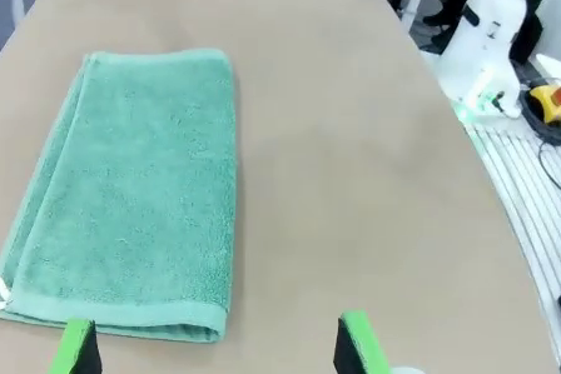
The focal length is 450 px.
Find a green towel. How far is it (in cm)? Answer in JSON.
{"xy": [122, 240], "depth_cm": 35.7}
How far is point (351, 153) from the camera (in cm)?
45.9
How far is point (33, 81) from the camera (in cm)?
48.2
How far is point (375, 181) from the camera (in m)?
0.435
